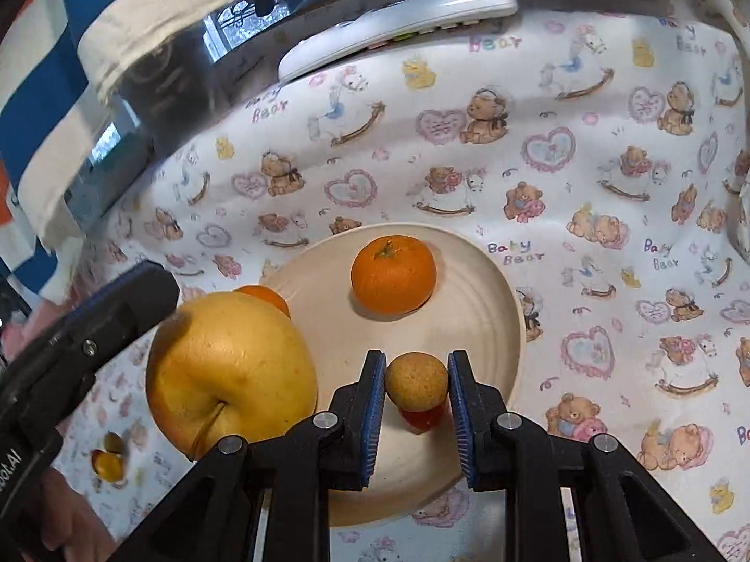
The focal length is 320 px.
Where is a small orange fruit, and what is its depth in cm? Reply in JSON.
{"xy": [395, 270], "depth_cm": 17.3}
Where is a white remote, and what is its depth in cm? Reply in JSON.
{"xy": [467, 4], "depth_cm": 10.7}
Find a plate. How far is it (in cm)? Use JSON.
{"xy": [473, 310], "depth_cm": 17.4}
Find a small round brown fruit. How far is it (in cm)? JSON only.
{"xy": [415, 378], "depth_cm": 11.0}
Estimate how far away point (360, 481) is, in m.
0.064
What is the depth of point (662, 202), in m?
0.174
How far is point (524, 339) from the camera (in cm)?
13.3
